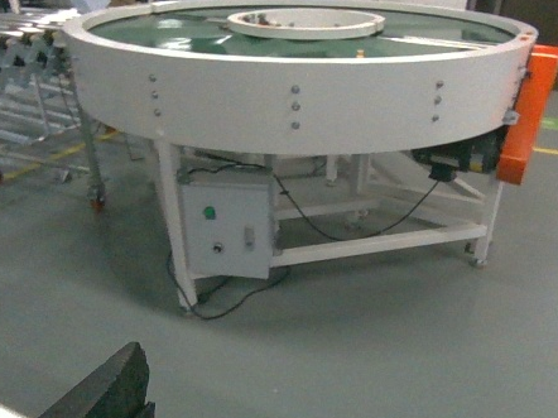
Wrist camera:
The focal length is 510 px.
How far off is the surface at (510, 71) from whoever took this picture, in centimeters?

148.7 centimeters.

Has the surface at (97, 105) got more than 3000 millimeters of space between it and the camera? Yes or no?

No.

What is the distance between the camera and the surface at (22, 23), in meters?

2.241 meters.

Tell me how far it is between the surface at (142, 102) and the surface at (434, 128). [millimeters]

786 millimeters.

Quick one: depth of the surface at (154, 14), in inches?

90.8 inches.

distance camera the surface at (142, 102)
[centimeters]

141.3 centimeters.

